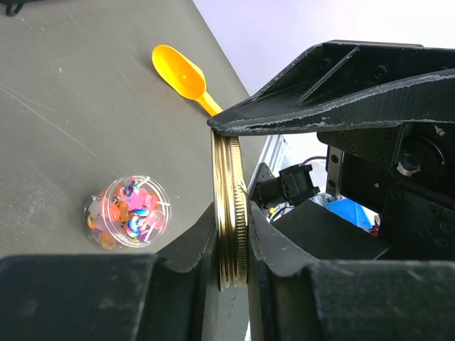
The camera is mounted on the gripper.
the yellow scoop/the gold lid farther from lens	the yellow scoop
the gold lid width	1.1cm
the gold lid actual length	6.1cm
